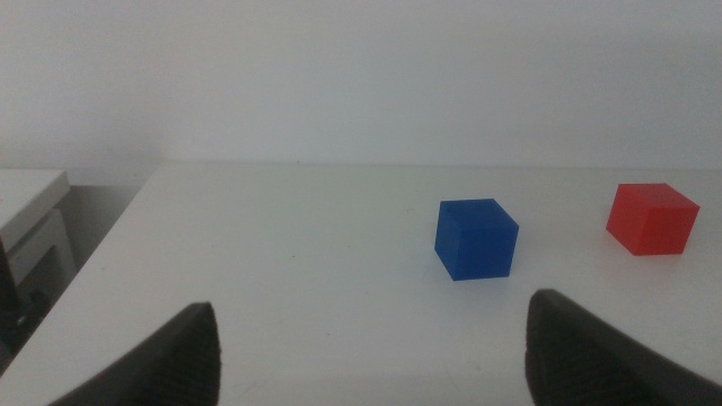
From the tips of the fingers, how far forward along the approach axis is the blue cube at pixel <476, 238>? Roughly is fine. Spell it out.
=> Twenty-eight centimetres
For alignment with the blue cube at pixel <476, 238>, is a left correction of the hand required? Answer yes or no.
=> No
